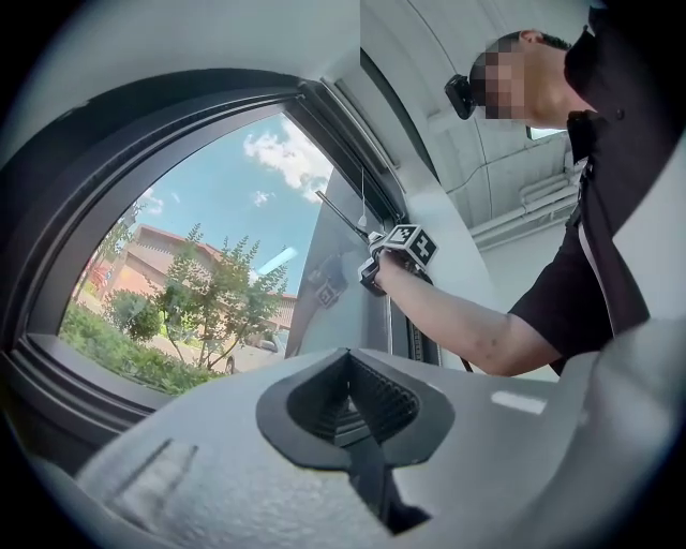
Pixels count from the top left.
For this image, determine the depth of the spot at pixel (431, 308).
About 9.9 inches from the camera.
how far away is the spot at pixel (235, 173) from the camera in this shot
That's 11.5 inches.
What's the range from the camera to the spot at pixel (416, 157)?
Roughly 41.2 inches from the viewpoint.
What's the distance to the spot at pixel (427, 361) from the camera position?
Close to 16.8 inches.
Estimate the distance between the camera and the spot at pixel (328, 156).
It's 21.4 inches away.
